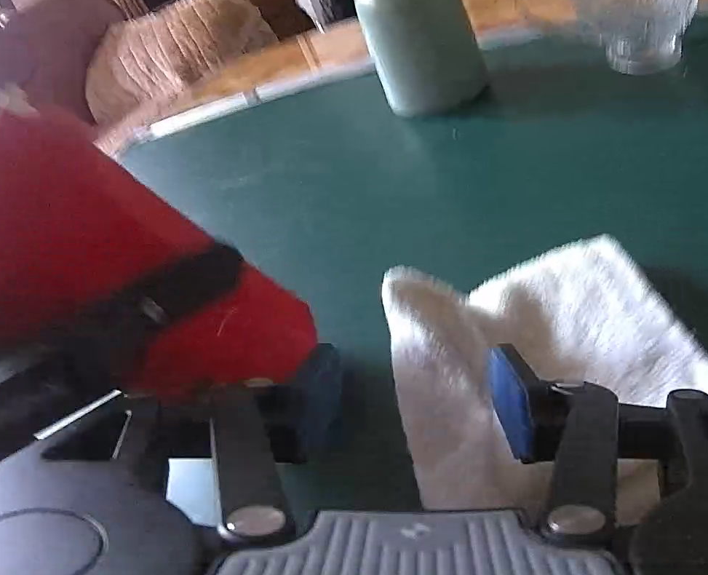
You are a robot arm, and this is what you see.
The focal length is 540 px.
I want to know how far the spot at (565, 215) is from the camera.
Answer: 30 centimetres.
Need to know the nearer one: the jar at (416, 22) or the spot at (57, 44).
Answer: The jar at (416, 22).
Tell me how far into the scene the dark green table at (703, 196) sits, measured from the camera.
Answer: 26 centimetres.
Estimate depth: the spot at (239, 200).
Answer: 50 centimetres.
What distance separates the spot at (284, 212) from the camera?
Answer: 44 centimetres.
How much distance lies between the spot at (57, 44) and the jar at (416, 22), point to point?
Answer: 176 centimetres.
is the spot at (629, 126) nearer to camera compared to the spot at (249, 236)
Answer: Yes.
